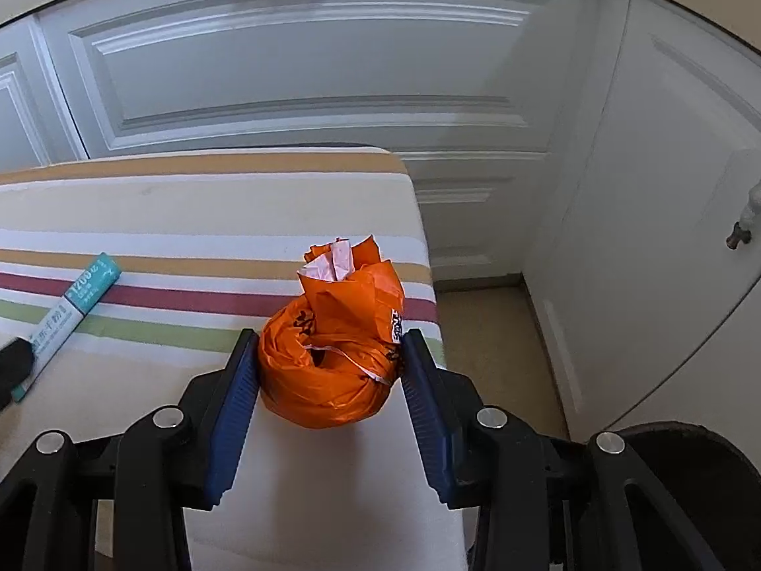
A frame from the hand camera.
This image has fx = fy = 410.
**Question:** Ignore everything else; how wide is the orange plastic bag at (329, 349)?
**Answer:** 3.7 centimeters

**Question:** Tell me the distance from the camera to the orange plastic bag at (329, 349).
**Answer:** 10.4 centimeters

